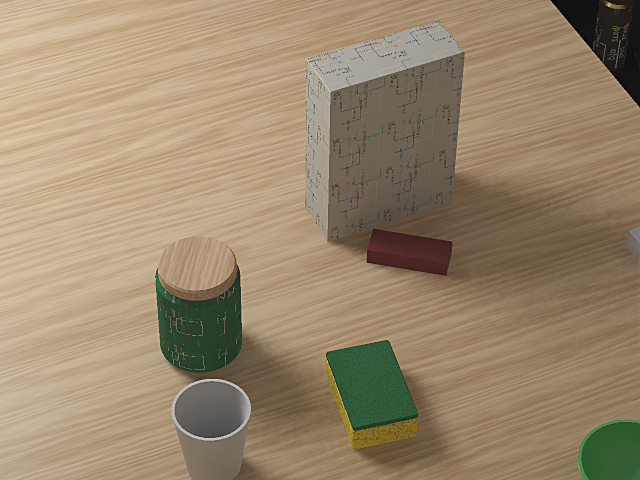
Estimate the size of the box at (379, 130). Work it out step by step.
True size ≈ 17.0 cm
Edges: (306, 130), (457, 131)
Size in the image = √((457 - 306)² + (131 - 130)²) = 151 px
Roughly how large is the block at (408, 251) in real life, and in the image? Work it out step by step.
True size ≈ 9.2 cm
Edges: (368, 245), (450, 258)
Size in the image = √((450 - 368)² + (258 - 245)²) = 83 px
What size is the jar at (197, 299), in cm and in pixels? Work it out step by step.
True size ≈ 14.5 cm
Edges: (196, 236), (200, 372)
Size in the image = √((200 - 196)² + (372 - 236)²) = 136 px
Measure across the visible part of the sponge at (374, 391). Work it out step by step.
True size ≈ 7.4 cm
Edges: (337, 406), (404, 381)
Size in the image = √((404 - 337)² + (406 - 381)²) = 72 px
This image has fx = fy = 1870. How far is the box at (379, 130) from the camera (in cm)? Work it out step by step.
Depth = focal length · true size / size in the image = 1870 · 17.0 / 151 = 210.5 cm
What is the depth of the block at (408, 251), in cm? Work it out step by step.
Depth = focal length · true size / size in the image = 1870 · 9.2 / 83 = 207.3 cm
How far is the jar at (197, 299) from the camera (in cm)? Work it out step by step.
Depth = focal length · true size / size in the image = 1870 · 14.5 / 136 = 199.4 cm
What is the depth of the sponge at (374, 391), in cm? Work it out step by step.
Depth = focal length · true size / size in the image = 1870 · 7.4 / 72 = 192.2 cm
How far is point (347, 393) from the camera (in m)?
1.907
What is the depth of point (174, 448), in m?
1.901
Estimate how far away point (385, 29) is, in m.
2.377
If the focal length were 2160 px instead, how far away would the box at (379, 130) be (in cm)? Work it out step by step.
Depth = focal length · true size / size in the image = 2160 · 17.0 / 151 = 243.2 cm
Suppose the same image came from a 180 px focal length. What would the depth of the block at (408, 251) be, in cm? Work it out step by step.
Depth = focal length · true size / size in the image = 180 · 9.2 / 83 = 20.0 cm
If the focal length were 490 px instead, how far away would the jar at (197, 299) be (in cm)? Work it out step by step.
Depth = focal length · true size / size in the image = 490 · 14.5 / 136 = 52.2 cm
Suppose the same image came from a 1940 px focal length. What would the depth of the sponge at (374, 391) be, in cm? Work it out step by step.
Depth = focal length · true size / size in the image = 1940 · 7.4 / 72 = 199.4 cm
